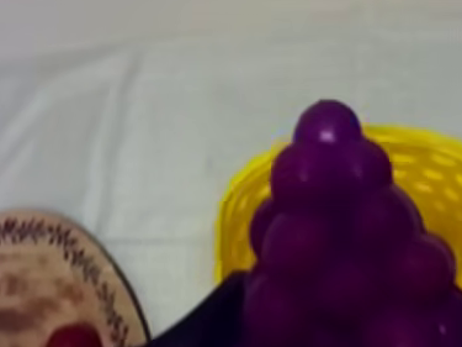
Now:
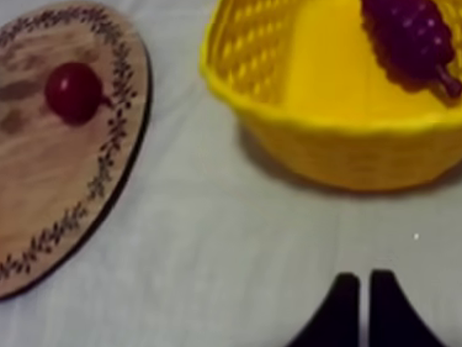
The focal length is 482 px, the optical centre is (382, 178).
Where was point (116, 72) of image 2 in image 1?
[110, 323]
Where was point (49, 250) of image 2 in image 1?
out of view
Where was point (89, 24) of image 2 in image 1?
[59, 248]
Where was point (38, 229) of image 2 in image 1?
out of view
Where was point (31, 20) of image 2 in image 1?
out of view
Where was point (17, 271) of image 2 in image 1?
out of view
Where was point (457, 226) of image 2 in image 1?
out of view
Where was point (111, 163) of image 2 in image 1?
out of view
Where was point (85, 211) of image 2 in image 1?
out of view
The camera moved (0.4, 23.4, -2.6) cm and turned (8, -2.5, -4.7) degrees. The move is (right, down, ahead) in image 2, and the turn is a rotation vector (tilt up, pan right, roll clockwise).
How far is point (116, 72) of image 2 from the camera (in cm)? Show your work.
Same point in image 1: (110, 323)
Lens distortion: too large to triangulate
Depth ~ 35.2 cm
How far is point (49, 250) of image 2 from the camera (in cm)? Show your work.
Same point in image 1: out of view, so can't triangulate
Depth ~ 27.9 cm
